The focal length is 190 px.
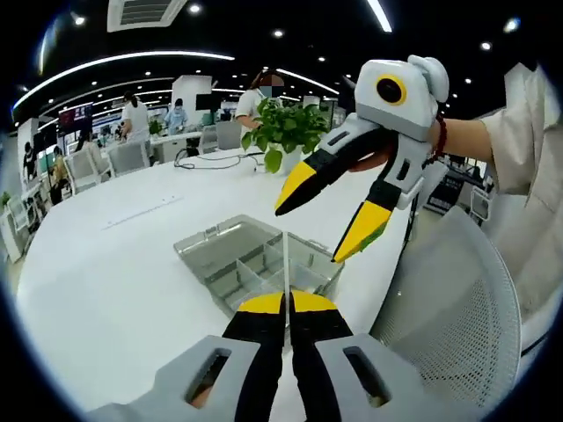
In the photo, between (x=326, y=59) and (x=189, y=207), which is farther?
(x=326, y=59)

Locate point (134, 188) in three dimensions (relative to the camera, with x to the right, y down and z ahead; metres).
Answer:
(-0.618, -0.088, 0.566)

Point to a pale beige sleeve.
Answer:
(519, 149)

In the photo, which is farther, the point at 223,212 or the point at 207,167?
the point at 207,167

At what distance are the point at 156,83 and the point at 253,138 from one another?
6.22 meters

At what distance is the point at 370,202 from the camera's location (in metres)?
0.12

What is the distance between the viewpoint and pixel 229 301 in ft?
0.74

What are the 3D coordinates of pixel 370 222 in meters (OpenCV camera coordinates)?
(0.056, 0.008, 0.114)

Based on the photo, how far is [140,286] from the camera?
0.706 feet

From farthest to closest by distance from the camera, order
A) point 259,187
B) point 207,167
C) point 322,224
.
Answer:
1. point 207,167
2. point 259,187
3. point 322,224

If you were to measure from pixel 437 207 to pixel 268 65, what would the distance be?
17.817ft

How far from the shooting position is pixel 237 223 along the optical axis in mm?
360

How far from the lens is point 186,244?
285mm

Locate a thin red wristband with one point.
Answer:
[442,136]

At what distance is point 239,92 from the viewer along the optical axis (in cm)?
509.9

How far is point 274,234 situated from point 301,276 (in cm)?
10.6

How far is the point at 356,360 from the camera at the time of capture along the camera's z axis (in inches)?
1.77

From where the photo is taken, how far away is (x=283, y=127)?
644 millimetres

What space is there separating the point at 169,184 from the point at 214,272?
1.826 ft
